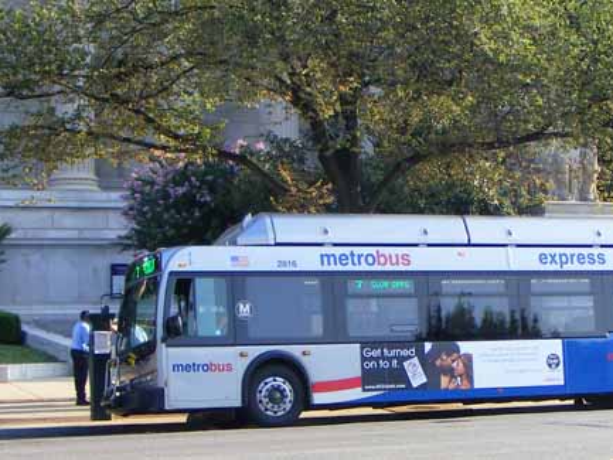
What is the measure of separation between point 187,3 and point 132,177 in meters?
17.5

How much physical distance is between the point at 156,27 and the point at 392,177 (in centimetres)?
513

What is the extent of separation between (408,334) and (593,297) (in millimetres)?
3484

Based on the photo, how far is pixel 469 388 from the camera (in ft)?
68.0

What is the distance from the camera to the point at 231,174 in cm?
3655

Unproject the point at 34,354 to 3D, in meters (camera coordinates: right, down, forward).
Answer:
(-6.40, 2.94, 31.57)

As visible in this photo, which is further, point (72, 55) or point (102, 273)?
point (102, 273)

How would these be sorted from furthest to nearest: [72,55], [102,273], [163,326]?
[102,273]
[72,55]
[163,326]

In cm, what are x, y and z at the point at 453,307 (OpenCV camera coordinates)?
(233, 123, 2088)

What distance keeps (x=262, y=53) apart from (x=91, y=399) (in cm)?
607

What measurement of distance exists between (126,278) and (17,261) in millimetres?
22673

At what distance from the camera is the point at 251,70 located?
21303mm

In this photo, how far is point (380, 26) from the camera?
21.3 m

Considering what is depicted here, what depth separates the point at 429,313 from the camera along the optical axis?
20.7m

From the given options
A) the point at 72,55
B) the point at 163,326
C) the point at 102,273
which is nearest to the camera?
the point at 163,326

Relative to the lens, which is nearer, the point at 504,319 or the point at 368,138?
the point at 504,319

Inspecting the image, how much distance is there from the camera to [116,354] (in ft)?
66.8

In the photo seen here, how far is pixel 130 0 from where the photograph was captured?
23034 mm

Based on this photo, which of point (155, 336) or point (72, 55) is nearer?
point (155, 336)

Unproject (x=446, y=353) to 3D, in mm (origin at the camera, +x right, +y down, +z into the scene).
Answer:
(2193, 1928, 20636)

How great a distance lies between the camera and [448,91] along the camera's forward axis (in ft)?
72.5

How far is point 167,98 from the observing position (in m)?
24.0

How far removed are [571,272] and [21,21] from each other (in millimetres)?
10272
